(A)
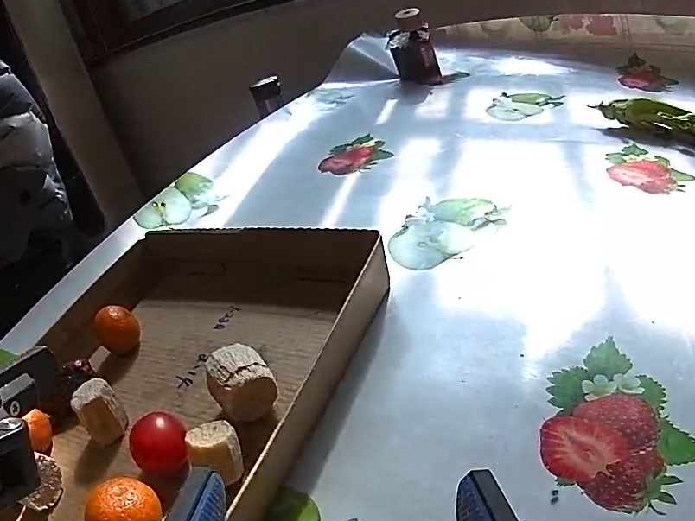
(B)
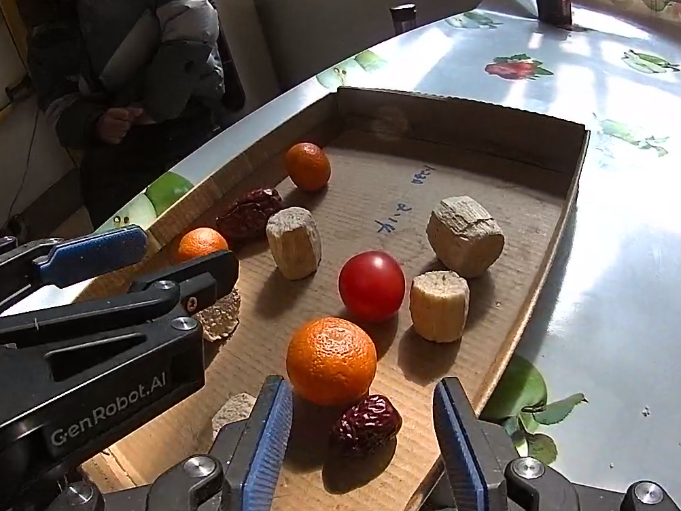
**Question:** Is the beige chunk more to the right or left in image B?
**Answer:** right

